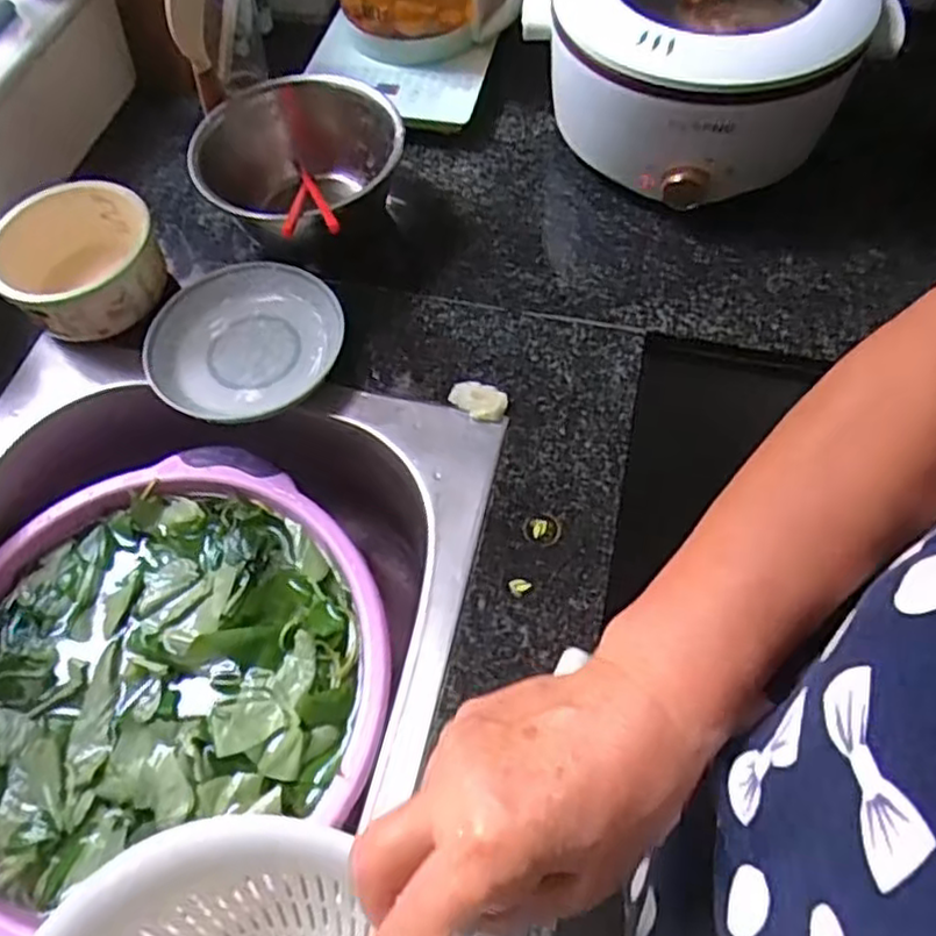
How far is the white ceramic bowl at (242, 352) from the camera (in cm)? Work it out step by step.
Edges: (144, 342), (343, 342)
Physical size ≈ 15.8 cm
Apparent size = 343 - 144 = 199 px
Focal length ≈ 770 px
Distance = focal length × physical size / apparent size = 770 × 15.8 / 199 = 61.1 cm
